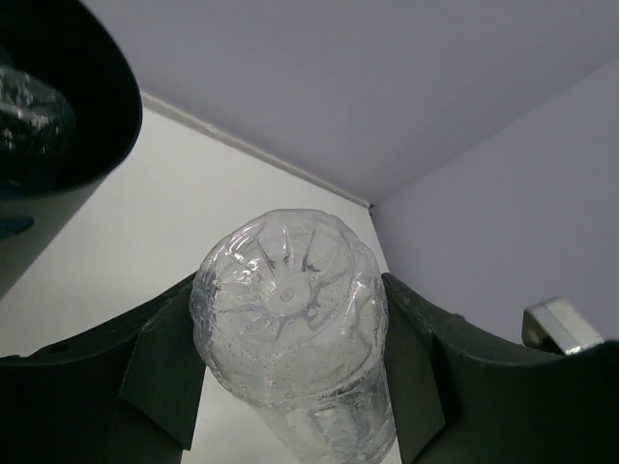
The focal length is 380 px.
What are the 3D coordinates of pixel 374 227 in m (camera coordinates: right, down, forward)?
(0.180, -0.028, 1.092)

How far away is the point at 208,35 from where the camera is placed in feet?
1.826

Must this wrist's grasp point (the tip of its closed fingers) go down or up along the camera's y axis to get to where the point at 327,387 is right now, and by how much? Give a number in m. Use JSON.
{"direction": "down", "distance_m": 0.028}

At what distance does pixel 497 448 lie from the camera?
6.1 cm

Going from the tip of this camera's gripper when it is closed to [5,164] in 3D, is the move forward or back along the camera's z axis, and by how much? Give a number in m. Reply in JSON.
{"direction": "forward", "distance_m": 0.063}

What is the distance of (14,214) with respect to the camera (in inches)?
6.71

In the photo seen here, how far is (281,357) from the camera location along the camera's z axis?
107 mm

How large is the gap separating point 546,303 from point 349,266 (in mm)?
169

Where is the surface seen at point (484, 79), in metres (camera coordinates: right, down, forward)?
(0.346, -0.318, 0.756)

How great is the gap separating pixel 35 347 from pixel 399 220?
2.842 ft

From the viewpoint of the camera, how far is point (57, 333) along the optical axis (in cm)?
36.4

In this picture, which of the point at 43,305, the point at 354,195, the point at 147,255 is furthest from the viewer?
the point at 354,195

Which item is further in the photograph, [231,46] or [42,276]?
[231,46]

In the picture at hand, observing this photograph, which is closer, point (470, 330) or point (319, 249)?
point (470, 330)

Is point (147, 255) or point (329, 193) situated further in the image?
point (329, 193)

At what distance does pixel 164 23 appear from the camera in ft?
1.736

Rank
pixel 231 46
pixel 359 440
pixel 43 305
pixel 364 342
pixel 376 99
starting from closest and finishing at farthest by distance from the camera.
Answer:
1. pixel 364 342
2. pixel 359 440
3. pixel 43 305
4. pixel 231 46
5. pixel 376 99

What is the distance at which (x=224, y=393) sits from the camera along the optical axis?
464 millimetres

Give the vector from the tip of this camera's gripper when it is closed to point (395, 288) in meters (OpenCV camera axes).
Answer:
(0.033, 0.001, -0.026)

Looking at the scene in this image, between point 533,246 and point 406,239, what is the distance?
1.004ft

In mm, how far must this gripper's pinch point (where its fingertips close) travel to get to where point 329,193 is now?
796

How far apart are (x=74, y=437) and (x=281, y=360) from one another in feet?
0.179

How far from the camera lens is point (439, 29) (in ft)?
2.084

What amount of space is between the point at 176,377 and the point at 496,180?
926 mm

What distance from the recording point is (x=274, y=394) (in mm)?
107

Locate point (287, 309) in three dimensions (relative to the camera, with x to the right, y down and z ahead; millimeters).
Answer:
(-8, 22, 116)

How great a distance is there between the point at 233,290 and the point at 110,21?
0.558 meters
